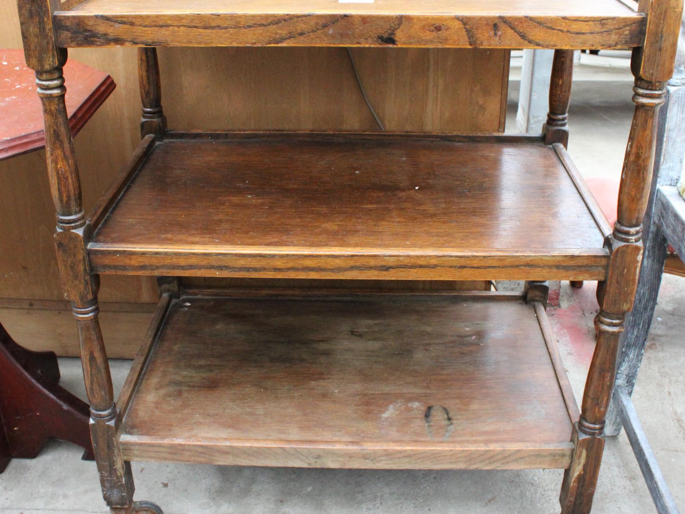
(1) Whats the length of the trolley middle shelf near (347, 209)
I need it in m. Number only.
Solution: 0.63
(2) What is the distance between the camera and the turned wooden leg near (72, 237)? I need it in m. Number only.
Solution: 1.23
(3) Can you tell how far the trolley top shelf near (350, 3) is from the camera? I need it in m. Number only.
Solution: 1.17
